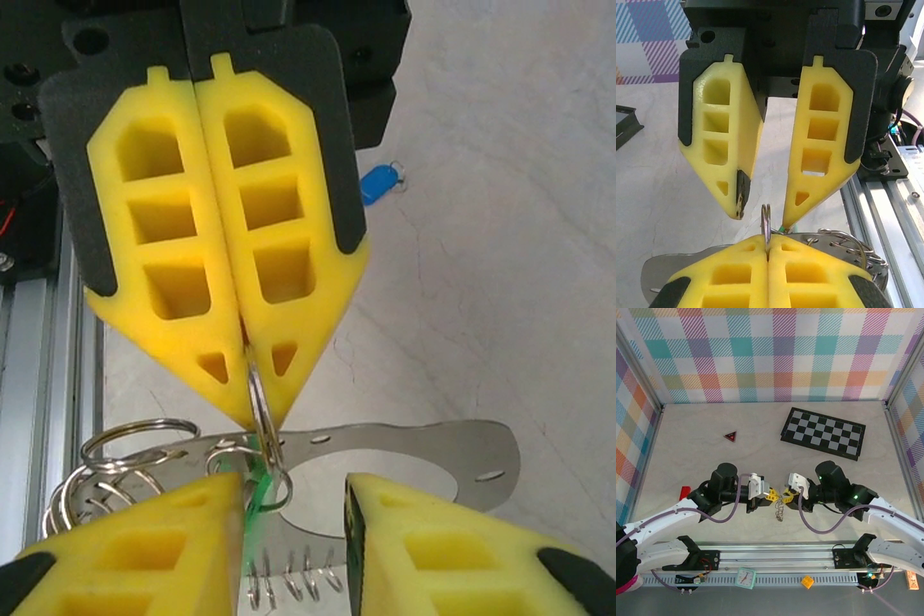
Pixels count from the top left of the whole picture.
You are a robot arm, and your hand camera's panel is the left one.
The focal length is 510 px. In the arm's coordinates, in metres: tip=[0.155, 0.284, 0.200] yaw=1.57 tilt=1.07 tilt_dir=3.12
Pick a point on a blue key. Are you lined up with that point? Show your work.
Blue key: at (382, 180)
Spot straight below the gripper: (281, 601)
Offset right in the image ≈ 0.081 m
Offset up in the image ≈ 0.292 m
Image right, in the arm's axes = (cos(yaw), sin(yaw)) = (cos(1.57), sin(1.57)) = (0.001, 1.000)
Image up, in the arm's axes = (-sin(yaw), cos(yaw)) = (-1.000, 0.001)
Move = offset right × image right + offset up × image up = 0.081 × (0.001, 1.000) + 0.292 × (-1.000, 0.001) = (-0.292, 0.081) m
Goal = tip + move = (0.155, 0.284) + (-0.292, 0.081) = (-0.137, 0.365) m
Length of the move = √((-0.292)² + 0.081²) = 0.303 m
Lined up (within 0.02 m)? 0.303 ≥ 0.02, so no
